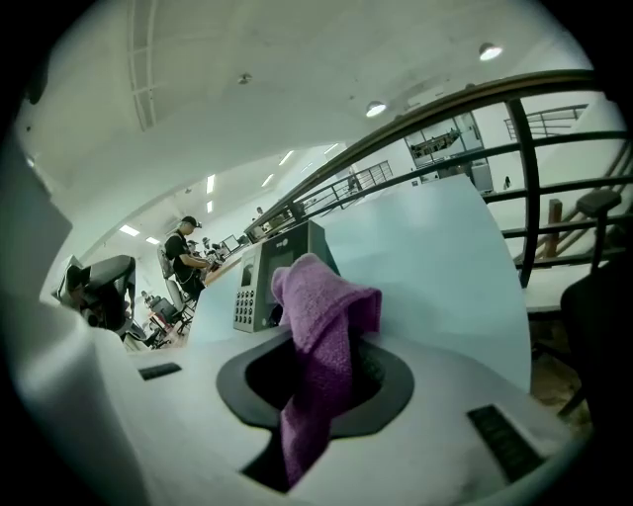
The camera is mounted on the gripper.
point (x=227, y=168) camera depth (cm) = 223
viewer distance to point (x=248, y=134) (cm) = 224
closer: point (x=267, y=252) or point (x=237, y=163) = point (x=267, y=252)
point (x=323, y=114) vs point (x=400, y=122) depth delta (cm) = 265
estimated depth of point (x=368, y=161) (cm) = 526
point-to-point distance point (x=248, y=134)–point (x=227, y=168) (cm) = 77
